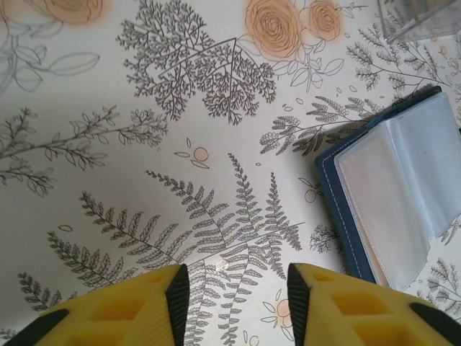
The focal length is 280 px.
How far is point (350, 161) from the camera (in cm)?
16.4
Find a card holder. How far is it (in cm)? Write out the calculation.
Location: (391, 176)
Opposite edges: (376, 118), (425, 260)
Size in the image = sqrt((425 - 376)**2 + (260 - 118)**2) = 150 px
Real size ~ 10.8 cm
Depth = focal length * real size / size in the image = 280 * 10.8 / 150 = 20.2 cm
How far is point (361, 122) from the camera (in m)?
0.193
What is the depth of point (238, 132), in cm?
15.3
